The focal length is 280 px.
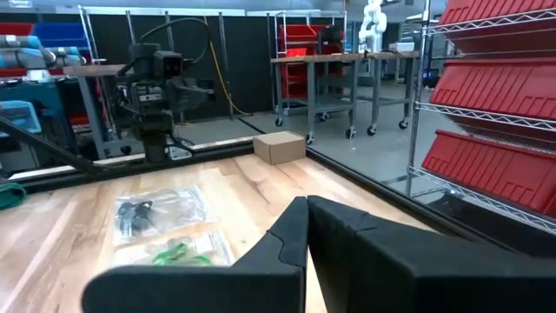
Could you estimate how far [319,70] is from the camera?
4.022 metres

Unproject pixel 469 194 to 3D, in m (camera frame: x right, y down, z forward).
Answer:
(0.819, 0.156, 1.206)

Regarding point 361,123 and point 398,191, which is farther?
point 361,123

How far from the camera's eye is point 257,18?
4179 mm

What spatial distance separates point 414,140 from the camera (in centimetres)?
143.2

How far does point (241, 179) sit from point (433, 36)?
1.189 m

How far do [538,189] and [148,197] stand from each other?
1.269 m

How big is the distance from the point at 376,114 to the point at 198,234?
11.240 ft

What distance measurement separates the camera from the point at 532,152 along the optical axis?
1034mm

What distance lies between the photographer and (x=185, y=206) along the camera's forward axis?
1.639 ft

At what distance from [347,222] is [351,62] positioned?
4.036 meters

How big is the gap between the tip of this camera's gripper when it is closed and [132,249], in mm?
371

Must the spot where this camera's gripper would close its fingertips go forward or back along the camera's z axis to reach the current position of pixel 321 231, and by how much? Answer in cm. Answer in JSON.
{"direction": "back", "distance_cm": 3.4}

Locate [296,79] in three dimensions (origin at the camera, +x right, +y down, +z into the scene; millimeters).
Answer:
(255, -1184, 4247)

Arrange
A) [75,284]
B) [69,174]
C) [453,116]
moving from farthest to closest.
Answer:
[453,116] → [69,174] → [75,284]

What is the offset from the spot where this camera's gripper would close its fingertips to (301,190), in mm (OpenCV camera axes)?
(32, 44, 430)

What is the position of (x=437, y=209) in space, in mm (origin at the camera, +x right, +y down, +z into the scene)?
(240, 79, 426)

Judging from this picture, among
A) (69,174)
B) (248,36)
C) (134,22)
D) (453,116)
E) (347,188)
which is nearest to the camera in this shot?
(347,188)

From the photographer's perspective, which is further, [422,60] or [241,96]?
[241,96]

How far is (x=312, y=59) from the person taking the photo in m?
3.279

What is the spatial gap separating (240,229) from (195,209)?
0.352 feet

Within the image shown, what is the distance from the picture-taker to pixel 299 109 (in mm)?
4472

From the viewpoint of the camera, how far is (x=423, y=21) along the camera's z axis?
4.074ft

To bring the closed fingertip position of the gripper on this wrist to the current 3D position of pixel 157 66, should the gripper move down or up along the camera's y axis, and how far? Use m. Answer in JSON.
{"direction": "up", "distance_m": 0.203}

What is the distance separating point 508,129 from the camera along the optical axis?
3.467 ft

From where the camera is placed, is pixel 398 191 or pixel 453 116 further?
pixel 453 116

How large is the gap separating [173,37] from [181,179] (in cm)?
377.2
